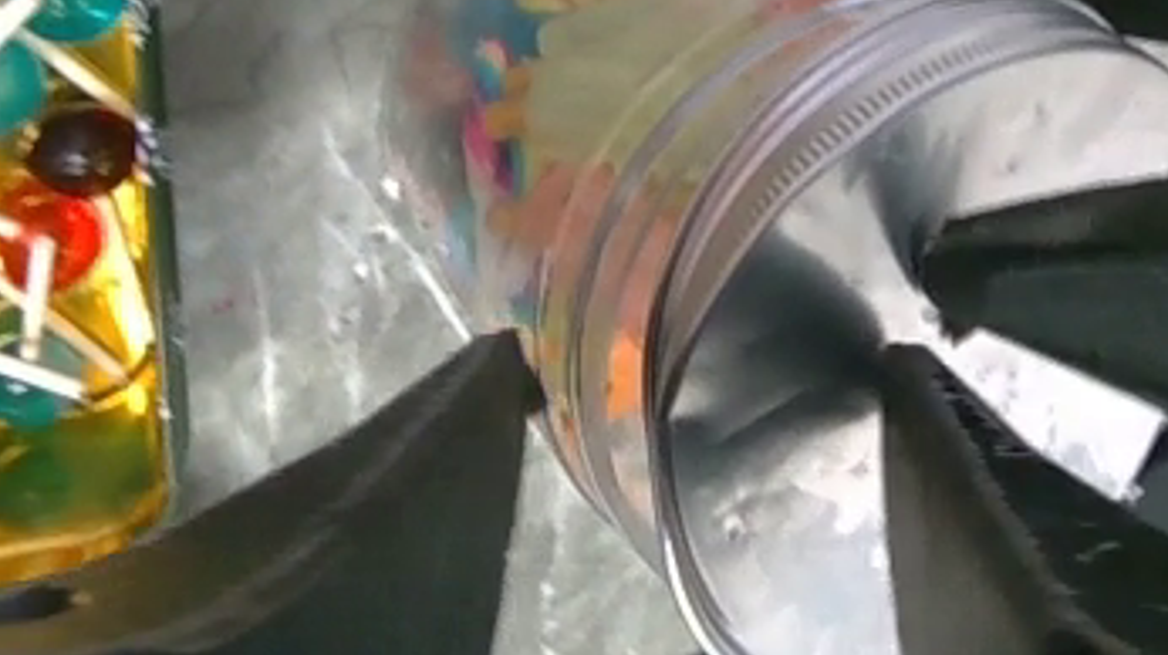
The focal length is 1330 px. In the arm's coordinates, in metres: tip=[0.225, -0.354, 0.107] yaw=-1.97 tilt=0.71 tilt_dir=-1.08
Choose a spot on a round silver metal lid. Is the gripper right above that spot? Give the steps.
Round silver metal lid: at (798, 285)
Going straight down, the gripper lands at: (699, 368)
Offset right in the picture ≈ 0.005 m
Offset up in the picture ≈ 0.013 m
Picture right, in the arm's axes = (cos(yaw), sin(yaw)) = (cos(-1.97), sin(-1.97)) = (-0.389, -0.921)
Picture up, in the arm's axes = (-sin(yaw), cos(yaw)) = (0.921, -0.389)
Move = offset right · picture right + offset up · picture up = 0.005 · (-0.389, -0.921) + 0.013 · (0.921, -0.389) = (0.010, -0.010) m
New position = tip + move = (0.225, -0.354) + (0.010, -0.010) = (0.235, -0.364) m
Length of the move = √(0.010² + (-0.010)²) = 0.014 m
Lined up (within 0.02 m)? 0.014 < 0.02, so yes
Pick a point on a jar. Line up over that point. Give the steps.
Jar: at (683, 119)
Going straight down, the gripper lands at: (699, 368)
Offset right in the picture ≈ 0.002 m
Offset up in the picture ≈ 0.027 m
Picture right, in the arm's axes = (cos(yaw), sin(yaw)) = (cos(-1.97), sin(-1.97)) = (-0.389, -0.921)
Picture up, in the arm's axes = (-sin(yaw), cos(yaw)) = (0.921, -0.389)
Move = offset right · picture right + offset up · picture up = 0.002 · (-0.389, -0.921) + 0.027 · (0.921, -0.389) = (0.024, -0.012) m
New position = tip + move = (0.225, -0.354) + (0.024, -0.012) = (0.249, -0.366) m
Length of the move = √(0.024² + (-0.012)²) = 0.027 m
Lined up before moving (within 0.02 m)? 0.027 ≥ 0.02, so no
